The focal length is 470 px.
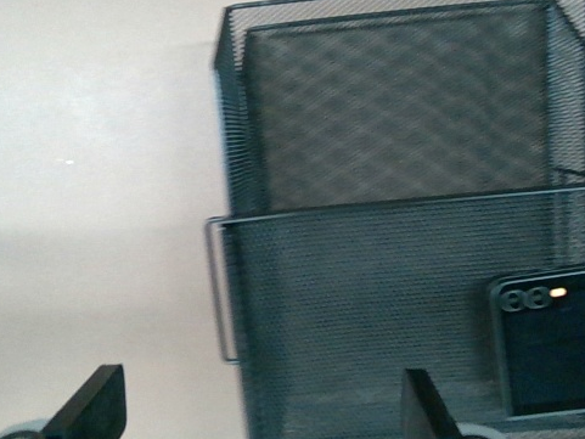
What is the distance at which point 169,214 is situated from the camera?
409mm

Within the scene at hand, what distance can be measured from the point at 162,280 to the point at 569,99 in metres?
0.361

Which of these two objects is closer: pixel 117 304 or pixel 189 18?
pixel 189 18

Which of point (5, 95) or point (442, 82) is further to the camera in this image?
point (5, 95)

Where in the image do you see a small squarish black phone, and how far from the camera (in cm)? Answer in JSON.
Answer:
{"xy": [562, 341], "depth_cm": 26.1}

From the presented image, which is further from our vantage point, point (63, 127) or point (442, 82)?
point (63, 127)

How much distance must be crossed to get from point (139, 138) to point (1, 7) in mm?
157

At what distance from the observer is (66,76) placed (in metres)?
0.396

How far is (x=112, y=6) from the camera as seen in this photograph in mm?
385

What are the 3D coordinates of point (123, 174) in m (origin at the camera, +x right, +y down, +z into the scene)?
(-0.146, -0.039, 0.406)

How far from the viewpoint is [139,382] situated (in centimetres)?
43.5

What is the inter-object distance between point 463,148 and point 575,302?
0.539 feet

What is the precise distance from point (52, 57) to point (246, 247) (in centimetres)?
26.2

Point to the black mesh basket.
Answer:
(393, 111)

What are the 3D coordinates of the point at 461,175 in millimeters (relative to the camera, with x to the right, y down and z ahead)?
(140, -36, 388)

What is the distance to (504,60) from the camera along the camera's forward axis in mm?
371

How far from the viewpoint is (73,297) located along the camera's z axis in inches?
16.79

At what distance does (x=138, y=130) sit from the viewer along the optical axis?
0.399 metres

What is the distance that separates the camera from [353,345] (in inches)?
16.26
